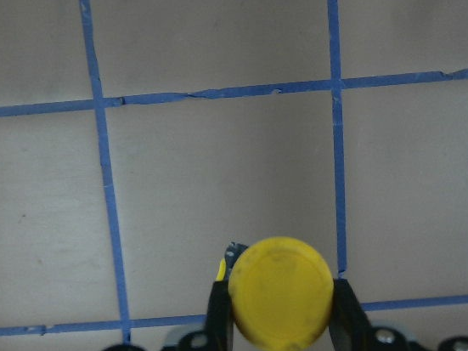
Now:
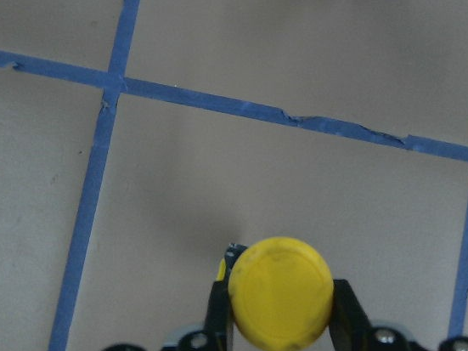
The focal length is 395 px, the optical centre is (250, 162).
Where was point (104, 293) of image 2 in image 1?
[359, 204]
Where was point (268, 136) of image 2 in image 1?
[435, 90]
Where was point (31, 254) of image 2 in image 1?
[314, 193]
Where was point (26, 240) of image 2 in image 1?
[309, 186]
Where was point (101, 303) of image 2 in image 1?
[359, 210]
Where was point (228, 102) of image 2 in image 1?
[406, 76]
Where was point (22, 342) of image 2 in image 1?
[321, 240]
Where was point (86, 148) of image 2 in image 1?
[329, 127]
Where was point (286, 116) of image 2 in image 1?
[445, 74]
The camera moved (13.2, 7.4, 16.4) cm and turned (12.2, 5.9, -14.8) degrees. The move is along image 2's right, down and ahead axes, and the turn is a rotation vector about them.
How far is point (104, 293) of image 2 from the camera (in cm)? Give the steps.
In image 1: (359, 204)
Lens distortion: small
With the camera's turn undone = (359, 204) rotated by (-12.2, -5.9, 14.8) degrees = (295, 312)
Shift in x = 295 - 104 = 191 px
Pixels from centre = 295 - 250 = 45 px
Depth = (focal length * move right - pixels from centre * move ahead) / shift = (395 * 13.2 - 45 * 16.4) / 191 = (5214 - 738) / 191 = 4476 / 191 = 23.4 cm
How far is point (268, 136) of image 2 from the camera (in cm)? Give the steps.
In image 1: (435, 90)
Lens distortion: small
With the camera's turn undone = (435, 90) rotated by (-12.2, -5.9, 14.8) degrees = (388, 217)
Shift in x = 388 - 268 = 120 px
Pixels from centre = 388 - 250 = 138 px
Depth = (focal length * move right - pixels from centre * move ahead) / shift = (395 * 13.2 - 138 * 16.4) / 120 = (5214 - 2263.2) / 120 = 2950.8 / 120 = 24.6 cm
